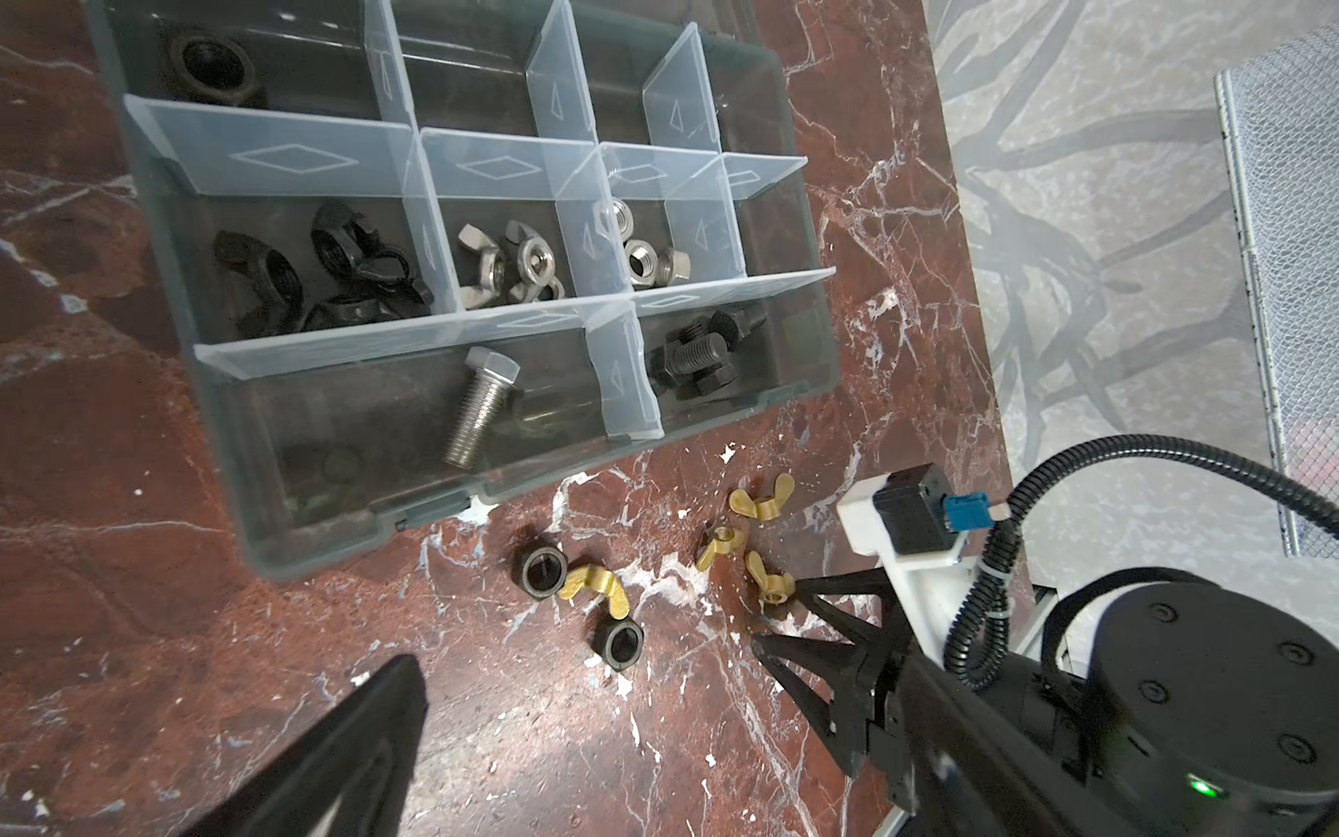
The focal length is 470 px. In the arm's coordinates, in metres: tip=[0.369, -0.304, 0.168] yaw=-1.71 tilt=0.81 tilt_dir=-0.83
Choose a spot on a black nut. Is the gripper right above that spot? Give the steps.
Black nut: at (621, 637)
Spot straight below the gripper: (478, 568)
Error right in the picture ≈ 0.071 m
Error up in the picture ≈ -0.039 m
Picture right, in the arm's axes = (cos(yaw), sin(yaw)) = (cos(-1.71), sin(-1.71)) = (-0.139, -0.990)
Picture up, in the arm's axes = (-sin(yaw), cos(yaw)) = (0.990, -0.139)
Move = error right · picture right + error up · picture up = 0.071 · (-0.139, -0.990) + (-0.039) · (0.990, -0.139) = (-0.048, -0.065) m
Target = tip + move = (0.369, -0.304) + (-0.048, -0.065) = (0.321, -0.369) m
Distance to move = √((-0.048)² + (-0.065)²) = 0.081 m
Lined up (within 0.02 m)? 0.081 ≥ 0.02, so no
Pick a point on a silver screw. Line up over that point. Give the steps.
Silver screw: at (495, 367)
Spot straight below the gripper: (478, 568)
Error right in the picture ≈ -0.004 m
Error up in the picture ≈ 0.085 m
Picture right, in the arm's axes = (cos(yaw), sin(yaw)) = (cos(-1.71), sin(-1.71)) = (-0.139, -0.990)
Picture up, in the arm's axes = (-sin(yaw), cos(yaw)) = (0.990, -0.139)
Move = error right · picture right + error up · picture up = -0.004 · (-0.139, -0.990) + 0.085 · (0.990, -0.139) = (0.085, -0.008) m
Target = tip + move = (0.369, -0.304) + (0.085, -0.008) = (0.454, -0.312) m
Distance to move = √(0.085² + (-0.008)²) = 0.085 m
Lined up already (within 0.02 m)? 0.085 ≥ 0.02, so no
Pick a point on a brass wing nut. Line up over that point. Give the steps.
Brass wing nut: at (760, 510)
Spot straight below the gripper: (478, 568)
Error right in the picture ≈ 0.172 m
Error up in the picture ≈ 0.020 m
Picture right, in the arm's axes = (cos(yaw), sin(yaw)) = (cos(-1.71), sin(-1.71)) = (-0.139, -0.990)
Picture up, in the arm's axes = (-sin(yaw), cos(yaw)) = (0.990, -0.139)
Move = error right · picture right + error up · picture up = 0.172 · (-0.139, -0.990) + 0.020 · (0.990, -0.139) = (-0.004, -0.173) m
Target = tip + move = (0.369, -0.304) + (-0.004, -0.173) = (0.365, -0.477) m
Distance to move = √((-0.004)² + (-0.173)²) = 0.173 m
Lined up already (within 0.02 m)? 0.173 ≥ 0.02, so no
